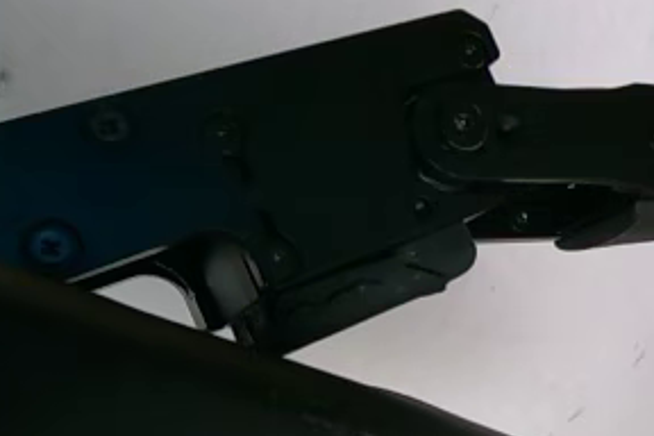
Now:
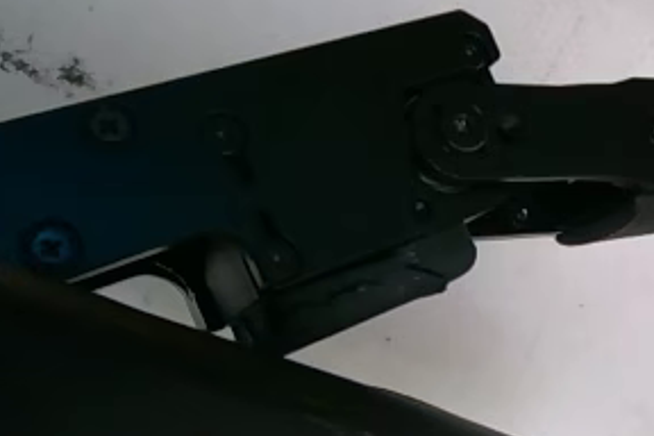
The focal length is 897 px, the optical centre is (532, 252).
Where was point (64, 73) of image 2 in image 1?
out of view
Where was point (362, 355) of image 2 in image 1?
hidden
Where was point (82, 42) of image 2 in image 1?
out of view
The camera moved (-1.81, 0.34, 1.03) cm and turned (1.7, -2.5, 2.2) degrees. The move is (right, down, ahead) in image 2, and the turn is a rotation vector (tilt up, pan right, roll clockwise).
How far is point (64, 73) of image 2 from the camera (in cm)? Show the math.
In image 1: out of view, so can't triangulate
Depth by eye ≈ 18.4 cm
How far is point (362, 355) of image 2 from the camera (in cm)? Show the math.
In image 1: hidden, so can't triangulate
Depth by eye ≈ 27.7 cm
